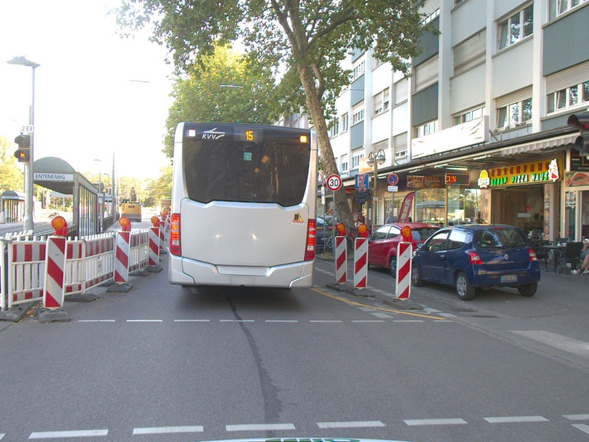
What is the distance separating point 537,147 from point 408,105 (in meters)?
14.2

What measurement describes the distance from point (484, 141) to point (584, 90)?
3162 mm

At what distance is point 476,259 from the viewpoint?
12.0m

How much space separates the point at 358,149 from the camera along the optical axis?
3902cm

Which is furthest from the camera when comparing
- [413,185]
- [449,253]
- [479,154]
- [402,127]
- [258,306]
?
[402,127]

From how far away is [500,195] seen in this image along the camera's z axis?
22.8 meters

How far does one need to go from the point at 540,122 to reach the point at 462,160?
271cm

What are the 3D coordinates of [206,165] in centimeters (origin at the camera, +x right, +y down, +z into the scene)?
(-144, -85, 967)

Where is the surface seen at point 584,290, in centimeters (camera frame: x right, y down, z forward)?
(633, 144, 1316)

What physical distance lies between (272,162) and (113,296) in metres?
4.20

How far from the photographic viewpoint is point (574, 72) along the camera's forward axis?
58.6ft

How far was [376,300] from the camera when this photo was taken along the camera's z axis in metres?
11.9

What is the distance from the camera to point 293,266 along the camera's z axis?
987 centimetres

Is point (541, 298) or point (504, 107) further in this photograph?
point (504, 107)

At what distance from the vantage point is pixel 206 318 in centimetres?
916

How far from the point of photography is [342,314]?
1006 centimetres

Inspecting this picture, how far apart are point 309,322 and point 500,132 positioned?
15.6 meters

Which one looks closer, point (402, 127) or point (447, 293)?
point (447, 293)

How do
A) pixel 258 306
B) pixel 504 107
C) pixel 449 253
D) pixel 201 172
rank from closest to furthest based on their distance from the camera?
pixel 201 172, pixel 258 306, pixel 449 253, pixel 504 107

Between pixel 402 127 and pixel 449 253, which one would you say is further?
pixel 402 127

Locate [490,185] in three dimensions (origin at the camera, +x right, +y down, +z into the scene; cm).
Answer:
(738, -127, 2249)

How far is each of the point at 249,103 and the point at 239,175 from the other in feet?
165

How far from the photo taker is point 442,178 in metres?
26.3
